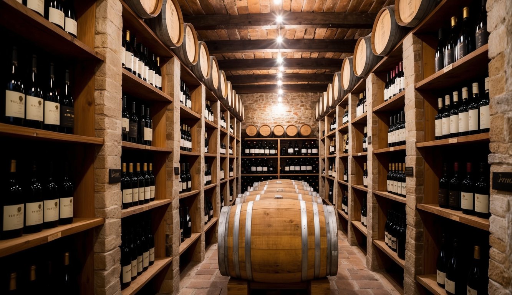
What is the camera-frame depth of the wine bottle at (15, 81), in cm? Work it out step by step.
Edge pixels: (14, 46), (14, 124)
Real size across the view ≈ 38.0 cm
Size in the image = 124 - 46 = 78 px
Focal length ≈ 270 px
Distance from the camera = focal length × real size / size in the image = 270 × 38.0 / 78 = 131.5 cm
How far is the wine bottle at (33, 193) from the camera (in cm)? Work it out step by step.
Edge pixels: (33, 161), (33, 233)
Real size across the view ≈ 37.0 cm
Size in the image = 233 - 161 = 72 px
Distance from the camera = focal length × real size / size in the image = 270 × 37.0 / 72 = 138.8 cm
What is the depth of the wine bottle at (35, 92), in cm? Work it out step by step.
Edge pixels: (35, 55), (33, 128)
Real size across the view ≈ 37.7 cm
Size in the image = √((35 - 33)² + (128 - 55)²) = 73 px
Distance from the camera = focal length × real size / size in the image = 270 × 37.7 / 73 = 139.4 cm
